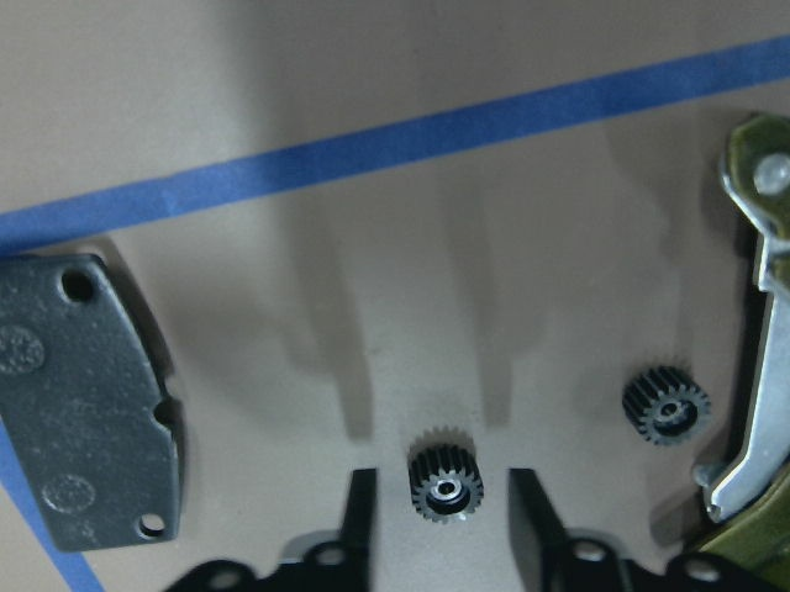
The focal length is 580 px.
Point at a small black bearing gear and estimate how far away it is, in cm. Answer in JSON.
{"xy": [664, 406], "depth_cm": 18.6}
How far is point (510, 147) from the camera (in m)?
0.148
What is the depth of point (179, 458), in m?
0.182
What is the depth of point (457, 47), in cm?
13.7
